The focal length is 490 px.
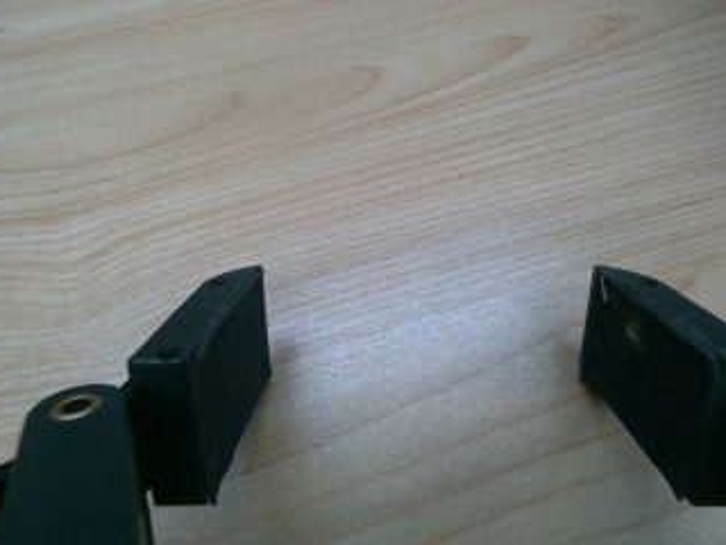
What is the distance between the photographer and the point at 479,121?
0.465ft

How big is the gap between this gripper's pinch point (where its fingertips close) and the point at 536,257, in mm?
32

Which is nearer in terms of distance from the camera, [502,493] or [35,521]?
[35,521]

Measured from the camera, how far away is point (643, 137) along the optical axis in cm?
13.7

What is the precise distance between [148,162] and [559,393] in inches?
4.75

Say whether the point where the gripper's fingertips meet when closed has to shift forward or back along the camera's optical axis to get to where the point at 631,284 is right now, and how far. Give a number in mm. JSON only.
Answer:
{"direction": "back", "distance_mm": 34}

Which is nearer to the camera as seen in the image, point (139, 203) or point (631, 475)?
point (631, 475)

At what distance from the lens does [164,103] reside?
0.149 m

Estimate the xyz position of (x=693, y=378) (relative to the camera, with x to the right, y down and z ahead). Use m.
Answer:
(0.044, 0.014, 0.064)

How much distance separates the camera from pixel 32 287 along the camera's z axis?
119 millimetres

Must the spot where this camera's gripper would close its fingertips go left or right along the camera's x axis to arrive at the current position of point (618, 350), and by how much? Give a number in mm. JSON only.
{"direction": "right", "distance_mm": 29}

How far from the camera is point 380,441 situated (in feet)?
0.325

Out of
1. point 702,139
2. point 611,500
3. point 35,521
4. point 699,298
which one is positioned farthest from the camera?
point 702,139

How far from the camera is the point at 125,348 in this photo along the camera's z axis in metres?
0.111

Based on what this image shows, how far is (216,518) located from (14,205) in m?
0.099

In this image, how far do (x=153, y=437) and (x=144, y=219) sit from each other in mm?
77

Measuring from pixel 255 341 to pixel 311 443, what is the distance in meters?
0.028

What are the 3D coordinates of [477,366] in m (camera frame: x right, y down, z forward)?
(0.025, 0.020, 0.106)

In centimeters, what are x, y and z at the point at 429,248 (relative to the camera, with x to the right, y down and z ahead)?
(1.7, -0.6, 12.1)

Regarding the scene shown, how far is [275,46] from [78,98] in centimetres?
6.2

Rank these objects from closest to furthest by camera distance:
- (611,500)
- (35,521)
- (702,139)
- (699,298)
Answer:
(35,521) → (611,500) → (699,298) → (702,139)

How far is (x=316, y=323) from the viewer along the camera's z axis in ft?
0.369

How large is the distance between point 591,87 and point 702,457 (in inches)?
4.70

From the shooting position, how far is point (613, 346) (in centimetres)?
8.1

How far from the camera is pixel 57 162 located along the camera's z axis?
0.455ft

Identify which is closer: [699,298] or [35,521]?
[35,521]

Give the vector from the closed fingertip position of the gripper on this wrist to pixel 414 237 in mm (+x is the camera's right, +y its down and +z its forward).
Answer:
(0, -16, 10)
